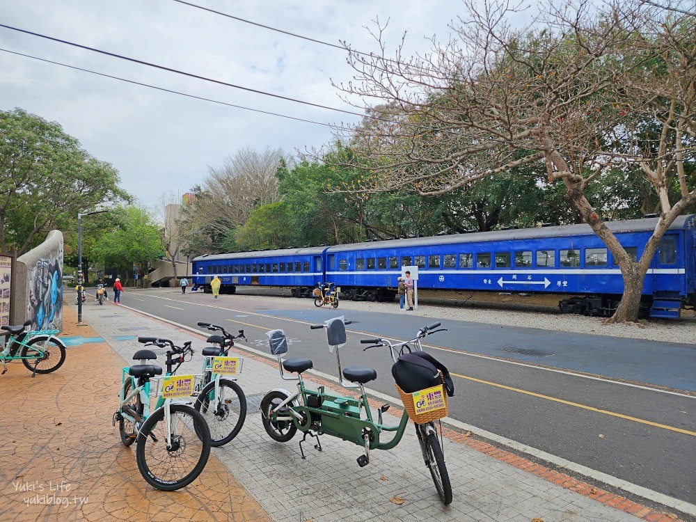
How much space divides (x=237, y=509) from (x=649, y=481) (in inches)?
140

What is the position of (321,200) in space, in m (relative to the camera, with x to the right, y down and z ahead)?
(-2.00, -4.60, 36.28)

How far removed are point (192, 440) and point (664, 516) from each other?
376cm

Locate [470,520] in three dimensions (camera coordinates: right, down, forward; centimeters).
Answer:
(90, 191, 349)

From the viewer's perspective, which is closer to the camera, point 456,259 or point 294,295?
point 456,259

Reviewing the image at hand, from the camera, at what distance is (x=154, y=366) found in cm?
459

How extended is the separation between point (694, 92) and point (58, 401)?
14.8 meters

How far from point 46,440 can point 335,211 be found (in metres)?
32.8

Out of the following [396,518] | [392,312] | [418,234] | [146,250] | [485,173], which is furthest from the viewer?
[146,250]

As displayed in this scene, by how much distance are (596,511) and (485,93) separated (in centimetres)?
745

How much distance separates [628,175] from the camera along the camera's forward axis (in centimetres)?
2262

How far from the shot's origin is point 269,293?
38.8 m

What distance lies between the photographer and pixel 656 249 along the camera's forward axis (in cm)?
1538

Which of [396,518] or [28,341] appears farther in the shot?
[28,341]

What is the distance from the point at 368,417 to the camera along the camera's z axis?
4297mm

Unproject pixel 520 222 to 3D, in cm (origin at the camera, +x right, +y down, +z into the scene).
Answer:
(924, -206, 2534)

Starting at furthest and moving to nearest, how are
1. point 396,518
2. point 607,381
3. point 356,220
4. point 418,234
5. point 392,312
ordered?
point 356,220, point 418,234, point 392,312, point 607,381, point 396,518

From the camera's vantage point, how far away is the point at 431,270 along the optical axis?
2294cm

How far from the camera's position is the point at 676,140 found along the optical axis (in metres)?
13.5

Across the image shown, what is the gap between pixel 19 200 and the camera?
2775 cm

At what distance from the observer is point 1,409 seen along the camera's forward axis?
6117 mm

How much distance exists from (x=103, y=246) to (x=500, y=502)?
5926 centimetres

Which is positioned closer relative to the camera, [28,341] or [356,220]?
[28,341]
